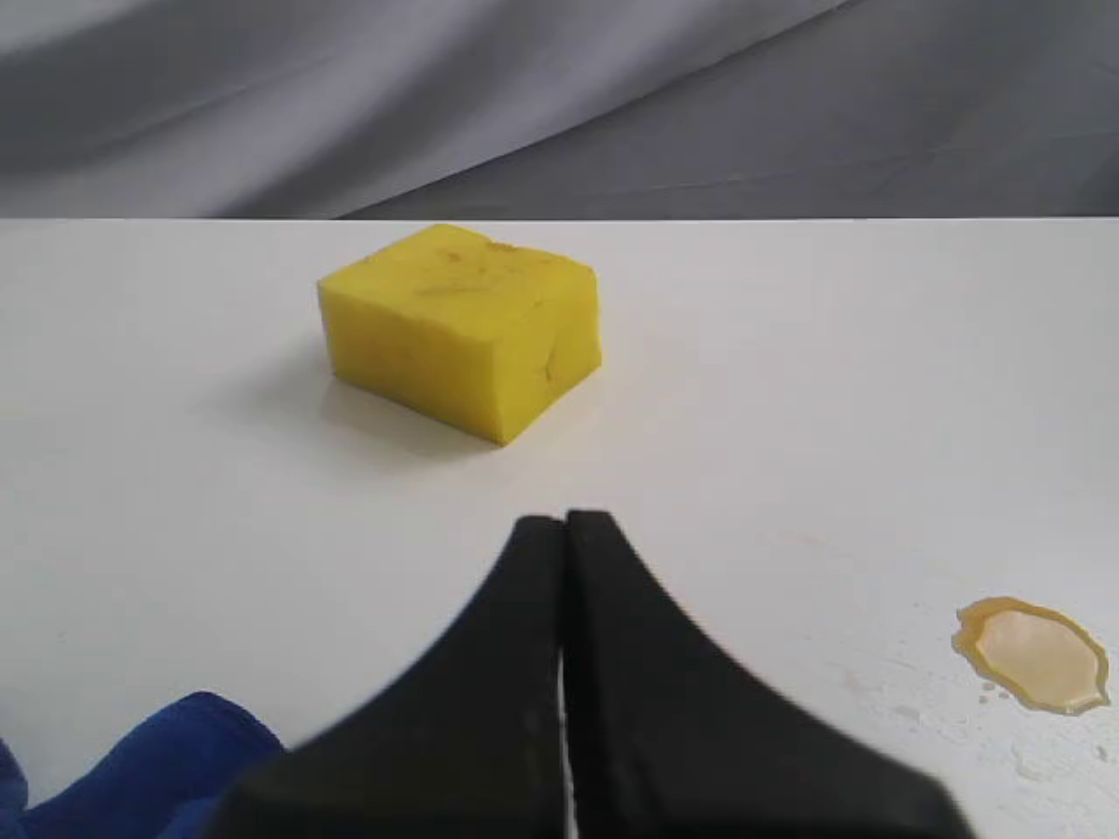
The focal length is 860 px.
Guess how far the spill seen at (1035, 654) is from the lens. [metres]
0.324
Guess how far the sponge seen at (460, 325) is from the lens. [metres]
0.420
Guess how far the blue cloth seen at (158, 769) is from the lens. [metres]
0.252
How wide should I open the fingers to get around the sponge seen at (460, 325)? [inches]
5.8
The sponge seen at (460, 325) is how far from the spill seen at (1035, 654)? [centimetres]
27.7
